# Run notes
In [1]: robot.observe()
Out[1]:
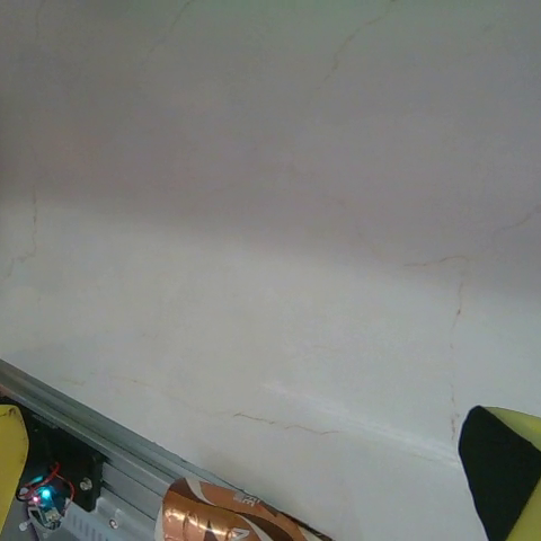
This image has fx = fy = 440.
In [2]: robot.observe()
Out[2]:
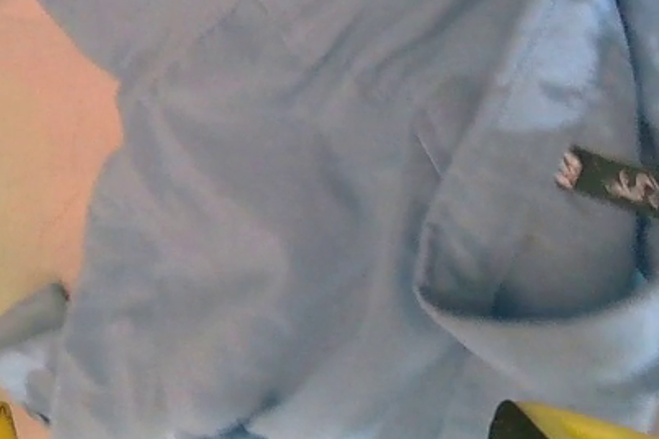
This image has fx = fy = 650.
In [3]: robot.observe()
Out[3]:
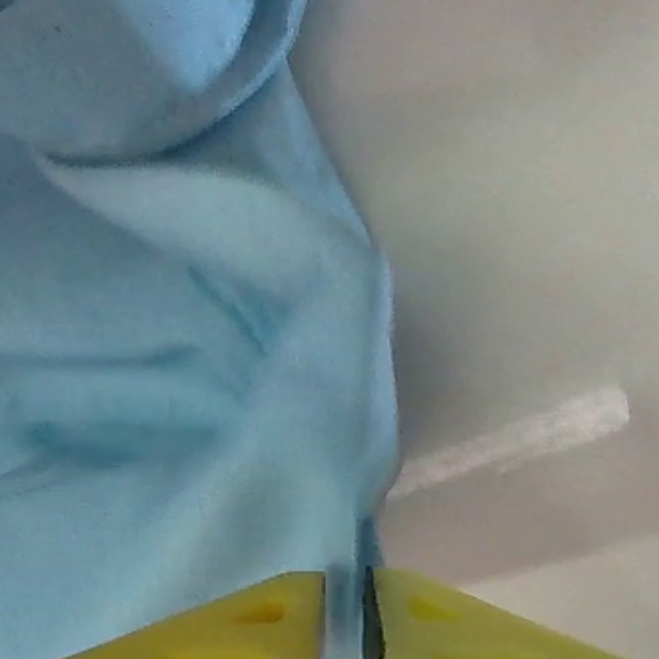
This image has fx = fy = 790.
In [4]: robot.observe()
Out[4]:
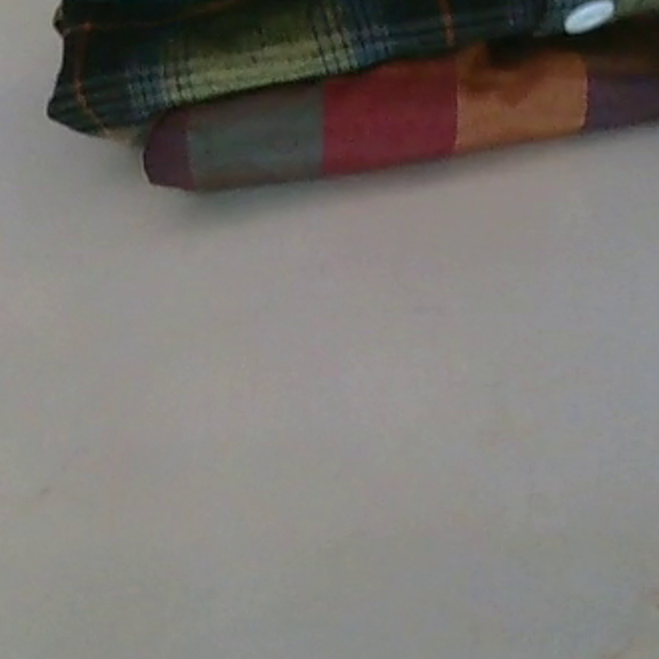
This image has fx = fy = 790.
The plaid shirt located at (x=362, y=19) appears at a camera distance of 19.5 cm.
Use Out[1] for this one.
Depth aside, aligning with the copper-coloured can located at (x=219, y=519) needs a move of 1.8 cm to the left and 25.2 cm down.
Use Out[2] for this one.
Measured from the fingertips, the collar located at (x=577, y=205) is 18.7 cm away.
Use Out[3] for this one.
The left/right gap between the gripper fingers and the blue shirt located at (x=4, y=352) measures 10.3 cm to the left.
